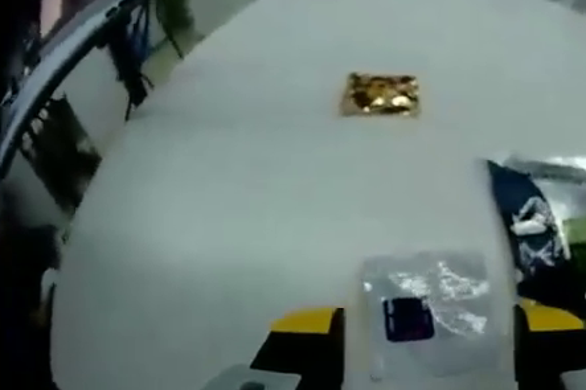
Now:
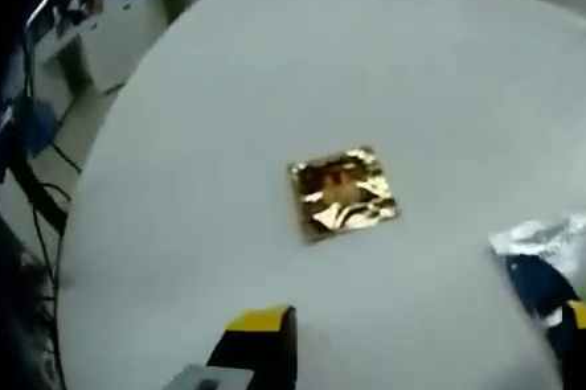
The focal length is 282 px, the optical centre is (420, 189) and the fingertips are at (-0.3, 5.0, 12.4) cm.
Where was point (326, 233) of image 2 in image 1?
[357, 113]
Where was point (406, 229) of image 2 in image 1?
[420, 126]
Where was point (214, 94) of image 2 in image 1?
[309, 30]
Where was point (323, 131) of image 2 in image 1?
[384, 61]
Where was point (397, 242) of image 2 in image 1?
[410, 133]
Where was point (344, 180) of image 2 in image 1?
[387, 89]
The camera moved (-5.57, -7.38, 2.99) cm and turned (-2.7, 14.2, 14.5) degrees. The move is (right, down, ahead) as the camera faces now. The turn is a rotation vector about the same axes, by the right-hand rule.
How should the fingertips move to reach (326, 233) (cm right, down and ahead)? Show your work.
Same point in image 1: (357, 113)
Lens distortion: small
Without the rotation = (357, 113) rotated by (2.7, -14.2, -14.5) degrees = (255, 120)
Disparity in y = 120 - 233 = -113 px
Pixels from centre = 120 - 189 = -69 px
Depth = (focal length * move down - pixels from centre * move ahead) / disparity = (282 * (-7.38) - (-69) * 2.99) / (-113) = (-2081.16 - (-206.31)) / (-113) = -1874.85 / (-113) = 16.6 cm
Right of the camera ≈ -5.8 cm
Down from the camera ≈ 2.7 cm
From the fingertips = (right, down, depth) - fingertips = (-5.8, 2.7, 16.6) - (-0.3, 5.0, 12.4) = (-5.5, -2.3, 4.2) cm
Between the fingers? no
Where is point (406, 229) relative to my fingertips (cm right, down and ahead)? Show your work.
Same point in image 1: (420, 126)
Lens distortion: small
Without the rotation = (420, 126) rotated by (2.7, -14.2, -14.5) degrees = (330, 120)
Disparity in y = 120 - 229 = -109 px
Pixels from centre = 120 - 189 = -69 px
Depth = (focal length * move down - pixels from centre * move ahead) / disparity = (282 * (-7.38) - (-69) * 2.99) / (-109) = (-2081.16 - (-206.31)) / (-109) = -1874.85 / (-109) = 17.2 cm
Right of the camera = (x - centre x) * depth / focal length = (406 - 420) * 17.2 / 282 = -0.9 cm
Down from the camera = (y - centre y) * depth / focal length = (229 - 189) * 17.2 / 282 = 2.4 cm
From the fingertips = (right, down, depth) - fingertips = (-0.9, 2.4, 17.2) - (-0.3, 5.0, 12.4) = (-0.6, -2.6, 4.8) cm
Between the fingers? no
